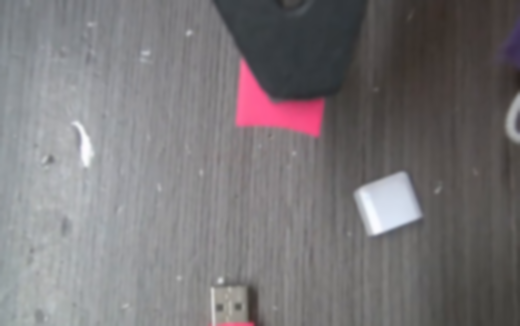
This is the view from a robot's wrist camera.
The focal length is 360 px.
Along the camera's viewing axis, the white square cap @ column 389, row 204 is 120 millimetres out.
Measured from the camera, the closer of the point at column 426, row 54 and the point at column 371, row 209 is the point at column 371, row 209.
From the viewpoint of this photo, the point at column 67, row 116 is 130 millimetres away.
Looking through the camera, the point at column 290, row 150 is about 130 millimetres away.
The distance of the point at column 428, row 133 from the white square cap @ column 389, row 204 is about 33 millimetres.
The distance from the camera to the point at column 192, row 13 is 141 millimetres.
